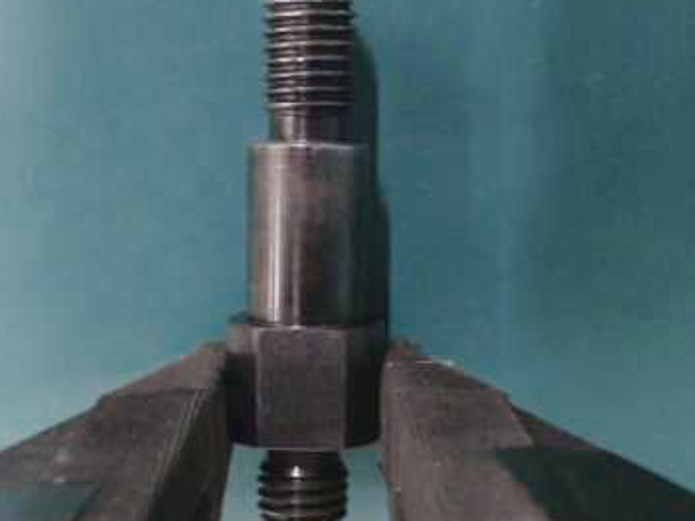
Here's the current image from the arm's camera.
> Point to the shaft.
<305, 225>
